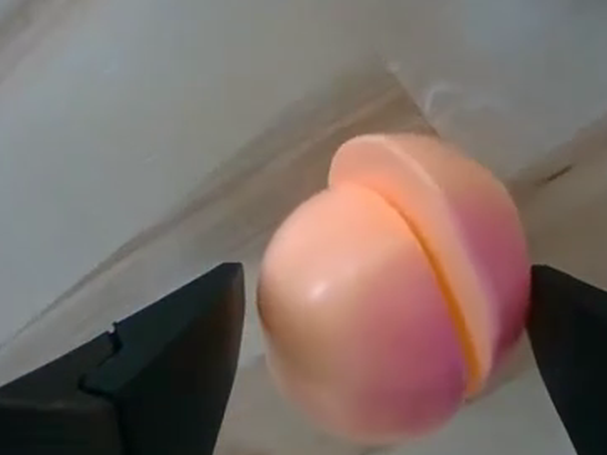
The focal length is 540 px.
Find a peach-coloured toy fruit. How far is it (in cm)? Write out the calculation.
Location: (392, 293)
Edge pixels: (292, 213), (492, 365)
Size in pixels = sqrt((492 - 292)^2 + (365 - 213)^2) = 251 px
Actual size ≈ 4.5 cm
Depth = focal length * actual size / size in pixels = 540 * 4.5 / 251 = 9.7 cm
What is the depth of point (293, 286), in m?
0.095
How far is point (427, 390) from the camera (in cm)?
9.4
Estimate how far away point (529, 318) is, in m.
0.102
